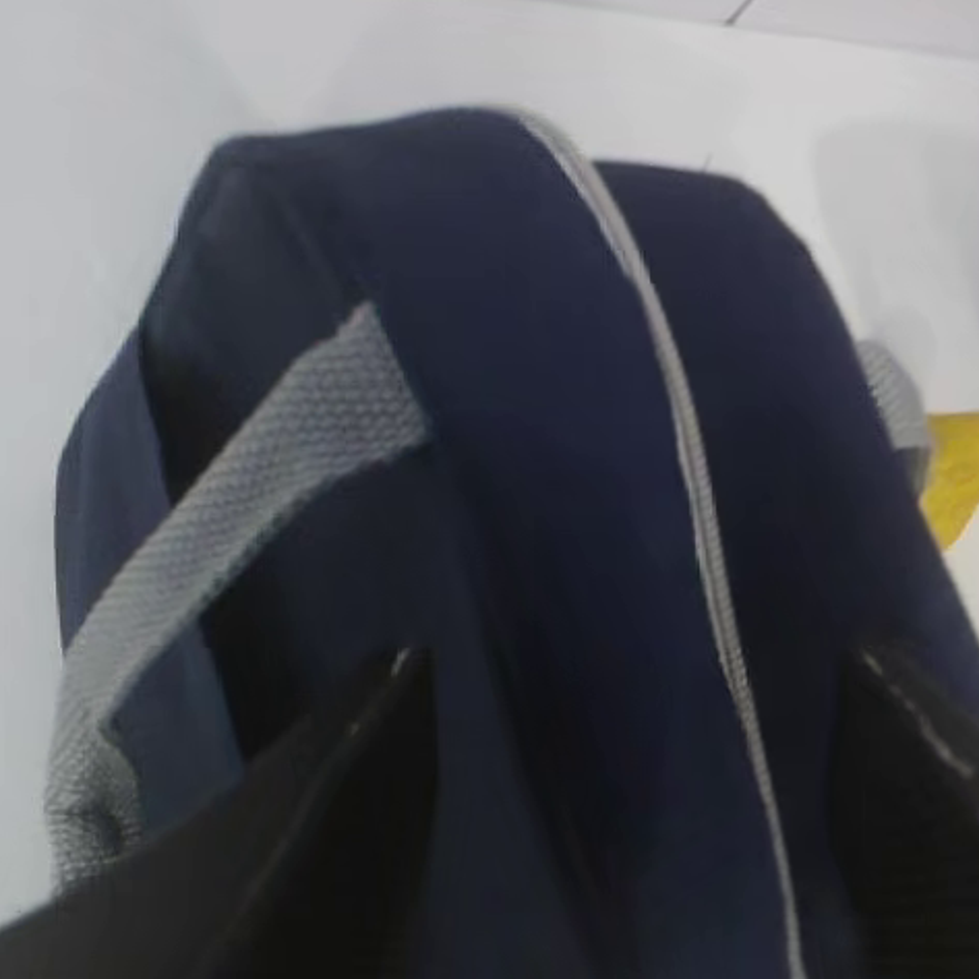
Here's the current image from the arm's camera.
Cam view up-or-down from the tool axis for the bag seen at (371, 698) ... Up.
left or right from the fingertips to the bag ... Left.
